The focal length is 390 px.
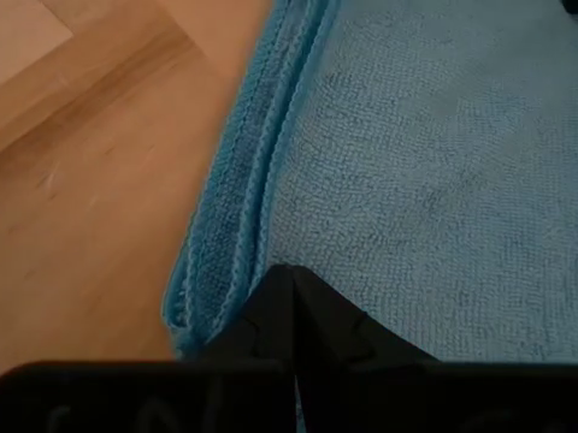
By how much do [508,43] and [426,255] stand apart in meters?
0.091

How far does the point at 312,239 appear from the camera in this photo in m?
0.114

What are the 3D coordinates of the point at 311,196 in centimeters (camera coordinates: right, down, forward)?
(0.6, -0.6, 11.6)

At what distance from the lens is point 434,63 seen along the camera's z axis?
14.2 centimetres

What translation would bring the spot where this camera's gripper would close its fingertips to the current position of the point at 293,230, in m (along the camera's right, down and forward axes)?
(0.000, -0.016, 0.002)

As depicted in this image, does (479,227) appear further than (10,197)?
Yes

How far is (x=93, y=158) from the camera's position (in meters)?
0.096

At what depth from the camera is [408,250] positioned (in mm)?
126

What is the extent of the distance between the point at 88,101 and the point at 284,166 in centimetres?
5.6

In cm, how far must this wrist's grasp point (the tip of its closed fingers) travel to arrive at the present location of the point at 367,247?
2.7

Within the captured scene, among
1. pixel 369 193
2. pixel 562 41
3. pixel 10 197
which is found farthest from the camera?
pixel 562 41

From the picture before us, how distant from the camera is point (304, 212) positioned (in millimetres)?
114

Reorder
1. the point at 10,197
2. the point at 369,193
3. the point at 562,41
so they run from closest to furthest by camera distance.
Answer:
the point at 10,197, the point at 369,193, the point at 562,41

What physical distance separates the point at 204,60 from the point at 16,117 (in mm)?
52

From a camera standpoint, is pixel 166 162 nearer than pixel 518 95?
Yes

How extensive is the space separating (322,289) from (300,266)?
0.018m

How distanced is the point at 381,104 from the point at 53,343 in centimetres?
11.8

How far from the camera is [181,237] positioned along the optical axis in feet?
0.336

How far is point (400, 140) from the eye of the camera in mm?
132

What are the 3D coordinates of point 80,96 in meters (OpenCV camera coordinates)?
(-0.054, -0.031, 0.096)

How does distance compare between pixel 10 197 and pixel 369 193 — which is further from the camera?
pixel 369 193

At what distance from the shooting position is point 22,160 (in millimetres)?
90

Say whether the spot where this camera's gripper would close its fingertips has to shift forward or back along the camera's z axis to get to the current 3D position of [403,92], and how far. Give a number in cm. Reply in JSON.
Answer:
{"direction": "forward", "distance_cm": 2.6}

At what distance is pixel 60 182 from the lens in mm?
93

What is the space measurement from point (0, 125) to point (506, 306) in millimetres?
158

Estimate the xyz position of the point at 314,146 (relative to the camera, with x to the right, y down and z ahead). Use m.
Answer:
(0.008, -0.021, 0.120)

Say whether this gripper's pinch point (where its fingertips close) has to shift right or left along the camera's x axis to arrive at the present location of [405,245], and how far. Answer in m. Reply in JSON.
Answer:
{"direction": "right", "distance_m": 0.035}
